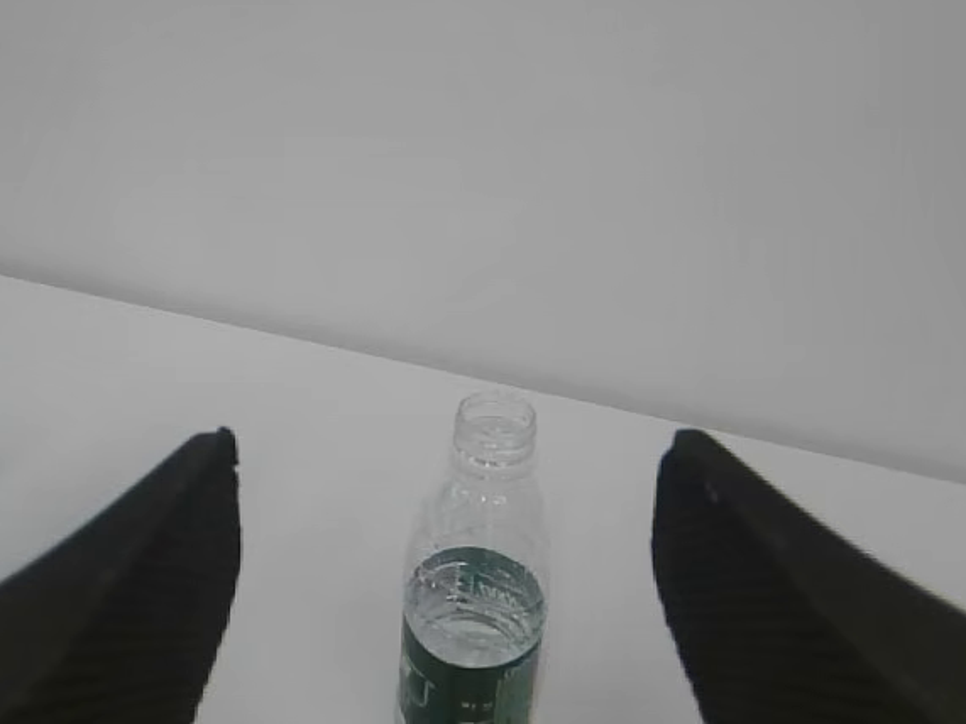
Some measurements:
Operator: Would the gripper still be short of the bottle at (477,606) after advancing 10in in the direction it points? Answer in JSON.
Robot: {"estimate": false}
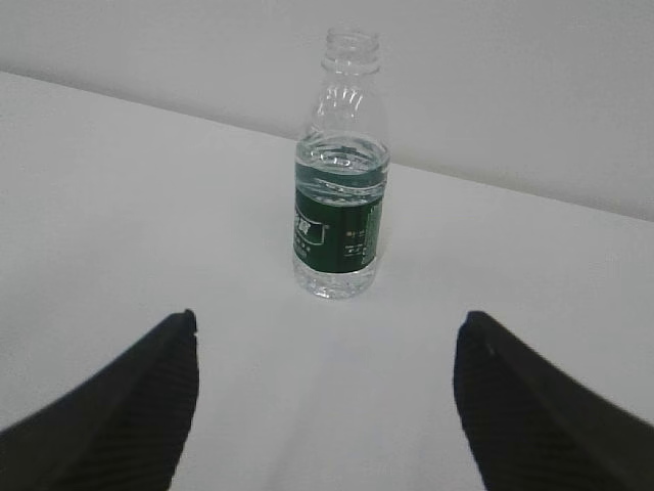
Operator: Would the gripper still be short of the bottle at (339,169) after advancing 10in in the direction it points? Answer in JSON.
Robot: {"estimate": false}
